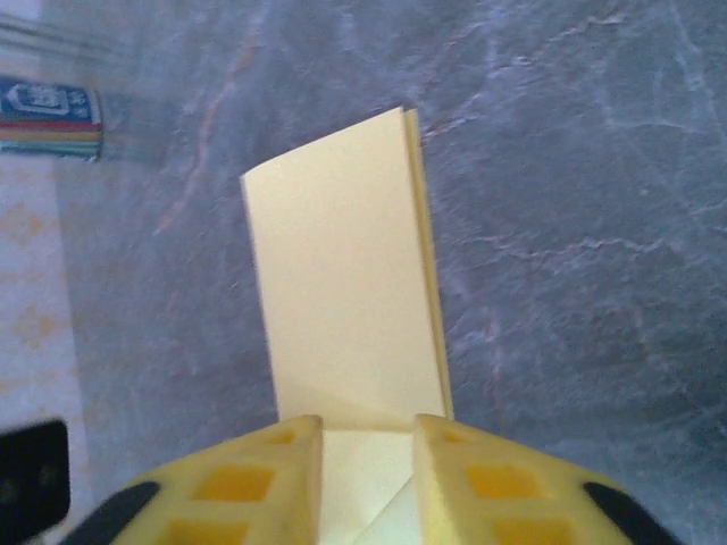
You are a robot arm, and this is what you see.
Do you think the spot at pixel (280,457) or the spot at pixel (332,201) is closer to the camera?
spot at pixel (280,457)
I'd like to know the distance between the folded sheet @ (342,295) and the spot at pixel (665,154). Give it in millimeters. A rough figure will do. Leave out the unit.
113
farther from camera: the spot at pixel (190,144) than the folded sheet @ (342,295)? Write 1 for yes and 0 for no.
1
Depth of the spot at pixel (527,128) minus depth of the spot at pixel (665,154), in millimeters? A rough figure will do. Leave out the unit.
21
What's the z-distance of the spot at pixel (648,77) from the camera, in millimeters? A rough figure will do. Leave out the unit.
93
From this vantage point, how far off is the spot at pixel (519,355), in millimeters? A rough figure will do. Leave out the unit.
120
How long would a straight line from the spot at pixel (648,77) to the spot at pixel (527,128) be, in millimeters? A rough figure will do. Leave out the unit.
28
